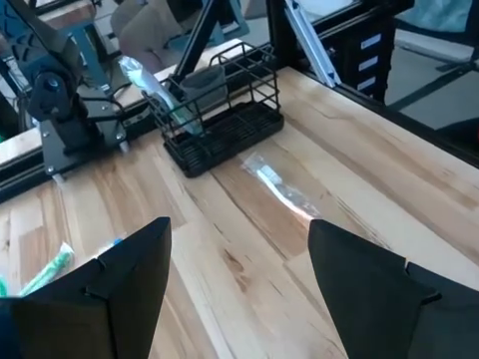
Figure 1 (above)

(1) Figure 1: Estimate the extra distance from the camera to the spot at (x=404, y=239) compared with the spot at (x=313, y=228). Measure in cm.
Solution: About 20.1 centimetres.
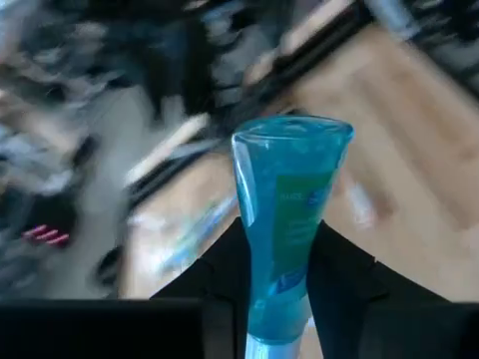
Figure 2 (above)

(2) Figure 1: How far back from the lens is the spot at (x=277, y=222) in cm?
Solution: About 34.3 centimetres.
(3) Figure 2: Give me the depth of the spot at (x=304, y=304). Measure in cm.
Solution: About 10.5 centimetres.
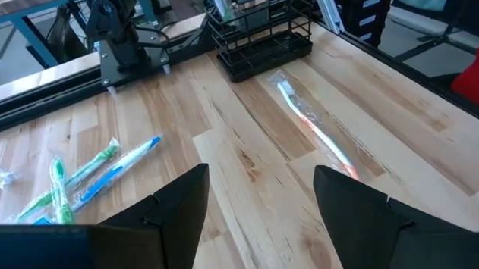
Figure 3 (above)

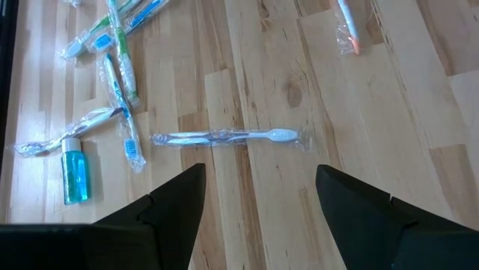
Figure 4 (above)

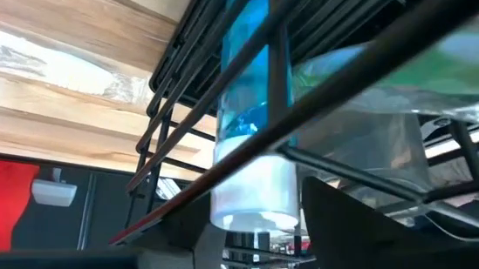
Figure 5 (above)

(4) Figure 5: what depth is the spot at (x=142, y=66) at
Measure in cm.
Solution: About 16.6 centimetres.
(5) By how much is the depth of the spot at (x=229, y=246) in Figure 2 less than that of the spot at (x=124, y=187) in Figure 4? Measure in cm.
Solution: 24.0 centimetres.
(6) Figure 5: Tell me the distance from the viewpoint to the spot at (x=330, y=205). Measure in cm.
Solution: About 8.0 centimetres.
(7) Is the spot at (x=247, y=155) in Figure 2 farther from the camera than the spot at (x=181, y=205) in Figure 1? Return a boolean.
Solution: False
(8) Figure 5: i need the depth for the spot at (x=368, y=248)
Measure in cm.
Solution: About 6.1 centimetres.
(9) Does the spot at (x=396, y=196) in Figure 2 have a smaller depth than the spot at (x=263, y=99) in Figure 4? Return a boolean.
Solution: False
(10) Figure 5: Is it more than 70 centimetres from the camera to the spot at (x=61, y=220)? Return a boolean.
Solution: True
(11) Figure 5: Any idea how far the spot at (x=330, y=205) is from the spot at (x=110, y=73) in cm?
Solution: About 14.9 centimetres.
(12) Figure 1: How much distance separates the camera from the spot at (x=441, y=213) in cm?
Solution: About 31.9 centimetres.
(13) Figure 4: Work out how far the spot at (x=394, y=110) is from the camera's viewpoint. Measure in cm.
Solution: About 25.6 centimetres.
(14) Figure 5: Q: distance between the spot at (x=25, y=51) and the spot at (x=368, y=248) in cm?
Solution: About 18.3 centimetres.
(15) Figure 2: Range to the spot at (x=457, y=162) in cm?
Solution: About 37.3 centimetres.
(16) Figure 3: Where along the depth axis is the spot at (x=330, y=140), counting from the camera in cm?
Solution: About 29.3 centimetres.
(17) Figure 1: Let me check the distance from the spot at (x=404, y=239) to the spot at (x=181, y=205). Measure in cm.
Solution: About 23.3 centimetres.
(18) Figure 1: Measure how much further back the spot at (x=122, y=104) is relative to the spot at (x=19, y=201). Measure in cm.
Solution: About 12.0 centimetres.
